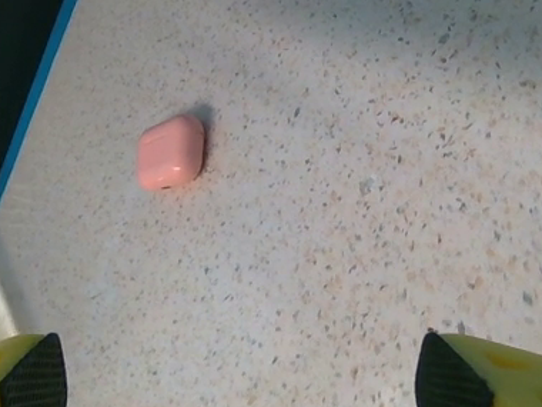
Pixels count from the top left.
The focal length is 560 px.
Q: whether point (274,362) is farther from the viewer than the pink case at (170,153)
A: no
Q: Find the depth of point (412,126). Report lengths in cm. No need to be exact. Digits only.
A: 24
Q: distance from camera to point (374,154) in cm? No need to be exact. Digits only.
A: 25
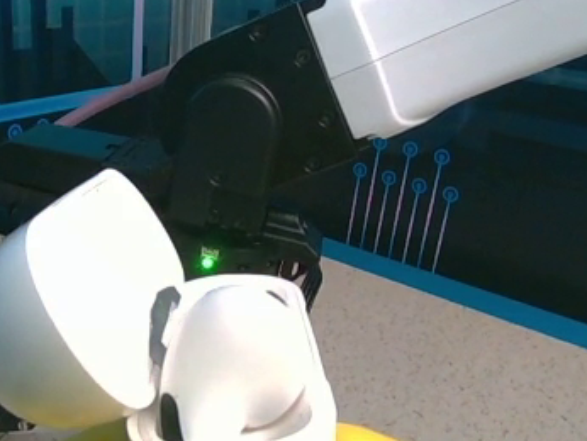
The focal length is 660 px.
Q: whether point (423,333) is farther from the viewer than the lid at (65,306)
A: yes
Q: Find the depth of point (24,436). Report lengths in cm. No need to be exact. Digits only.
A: 43
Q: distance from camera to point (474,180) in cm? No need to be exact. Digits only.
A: 73
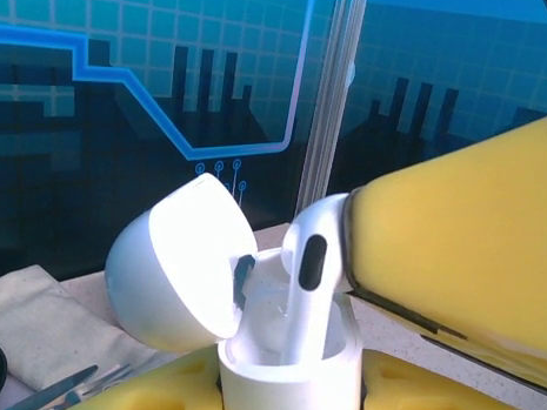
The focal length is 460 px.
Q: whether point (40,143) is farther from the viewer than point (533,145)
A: yes
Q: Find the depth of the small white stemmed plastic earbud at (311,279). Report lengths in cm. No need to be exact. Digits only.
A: 6
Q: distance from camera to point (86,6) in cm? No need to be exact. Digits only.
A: 50
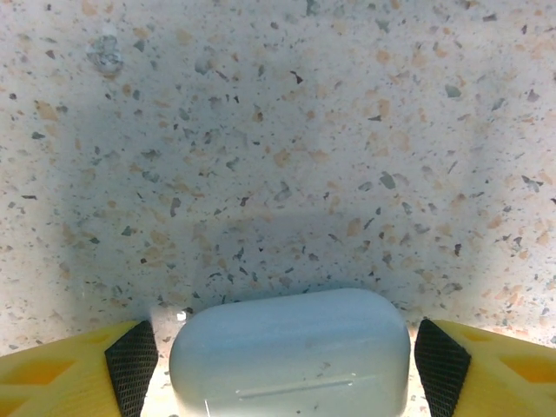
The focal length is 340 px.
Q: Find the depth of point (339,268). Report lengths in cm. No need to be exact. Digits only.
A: 9
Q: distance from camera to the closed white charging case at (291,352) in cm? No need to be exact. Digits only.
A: 8
